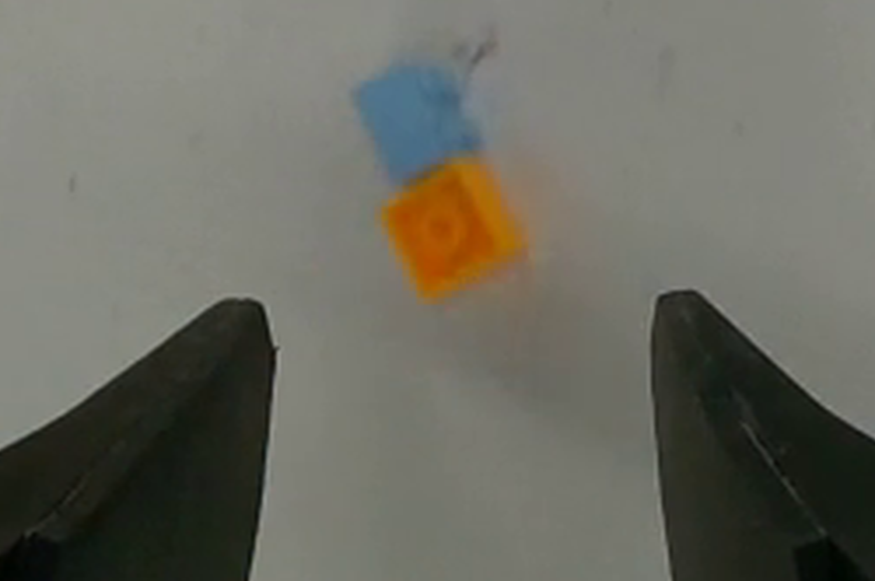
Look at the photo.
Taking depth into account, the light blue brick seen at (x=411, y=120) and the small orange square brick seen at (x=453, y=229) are 1.7 cm apart.
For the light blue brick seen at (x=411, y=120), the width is 1.5 cm.
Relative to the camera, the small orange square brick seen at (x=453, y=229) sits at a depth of 20.3 cm.
